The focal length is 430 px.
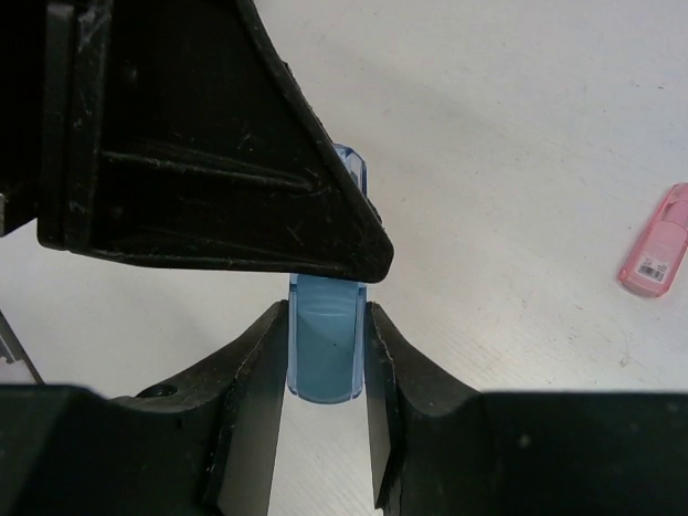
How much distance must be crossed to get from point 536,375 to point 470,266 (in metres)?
0.082

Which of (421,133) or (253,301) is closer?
(253,301)

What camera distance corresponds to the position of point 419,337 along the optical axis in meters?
0.288

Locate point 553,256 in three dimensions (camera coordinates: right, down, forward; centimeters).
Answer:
(14.2, -0.1, 29.1)

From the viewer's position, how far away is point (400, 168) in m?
0.347

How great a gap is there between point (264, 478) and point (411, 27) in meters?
0.420

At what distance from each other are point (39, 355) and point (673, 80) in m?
0.542

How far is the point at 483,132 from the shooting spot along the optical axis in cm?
34.4

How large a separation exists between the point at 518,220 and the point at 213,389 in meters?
0.279

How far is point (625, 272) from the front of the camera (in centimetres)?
26.8

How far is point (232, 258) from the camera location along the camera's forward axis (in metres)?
0.112

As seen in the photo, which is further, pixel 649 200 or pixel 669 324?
pixel 649 200

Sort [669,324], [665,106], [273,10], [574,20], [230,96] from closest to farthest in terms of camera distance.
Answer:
[230,96], [669,324], [665,106], [574,20], [273,10]

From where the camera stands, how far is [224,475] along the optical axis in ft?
0.215

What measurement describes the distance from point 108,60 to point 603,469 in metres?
0.098

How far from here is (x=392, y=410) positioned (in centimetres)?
6.9

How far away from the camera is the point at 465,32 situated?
393mm

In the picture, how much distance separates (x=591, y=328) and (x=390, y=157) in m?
0.192

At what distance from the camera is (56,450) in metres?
0.033

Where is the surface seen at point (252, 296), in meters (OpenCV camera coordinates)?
(-0.069, 0.029, 0.327)

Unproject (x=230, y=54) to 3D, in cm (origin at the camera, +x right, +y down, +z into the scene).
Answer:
(-2.5, -4.6, 9.7)

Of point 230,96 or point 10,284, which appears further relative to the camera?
point 10,284

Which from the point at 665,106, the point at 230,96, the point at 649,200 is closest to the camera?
the point at 230,96
